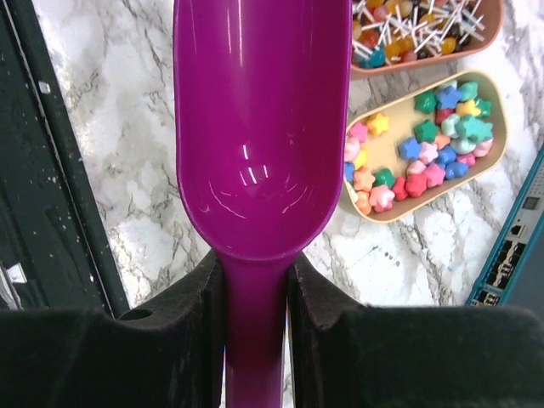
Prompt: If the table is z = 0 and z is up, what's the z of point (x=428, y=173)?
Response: It's 2.8 cm up.

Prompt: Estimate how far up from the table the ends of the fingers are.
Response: I'd estimate 16.7 cm.

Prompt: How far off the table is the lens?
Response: The camera is at 30.9 cm.

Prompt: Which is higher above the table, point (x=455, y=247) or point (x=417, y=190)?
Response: It's point (x=417, y=190).

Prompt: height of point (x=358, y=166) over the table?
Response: Its height is 1.7 cm.

